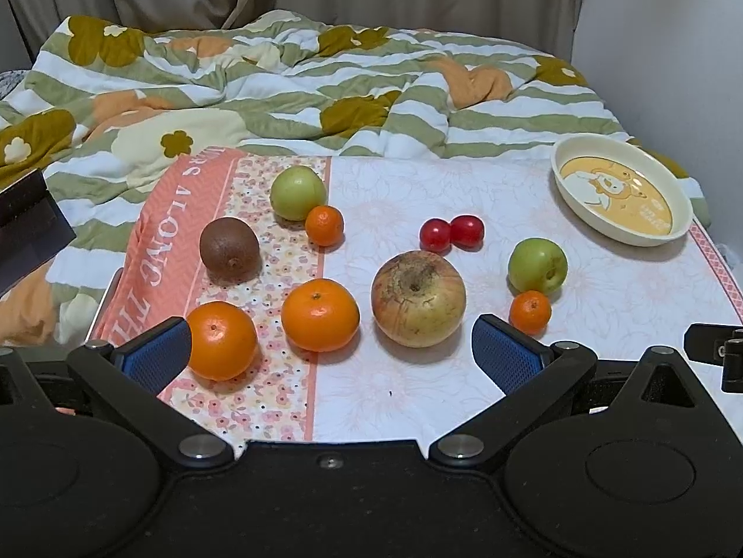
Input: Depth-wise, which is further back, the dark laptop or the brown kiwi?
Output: The dark laptop.
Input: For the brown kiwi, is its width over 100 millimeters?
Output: nope
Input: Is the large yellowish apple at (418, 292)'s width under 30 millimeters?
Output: nope
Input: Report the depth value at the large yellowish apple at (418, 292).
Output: Roughly 305 millimeters.
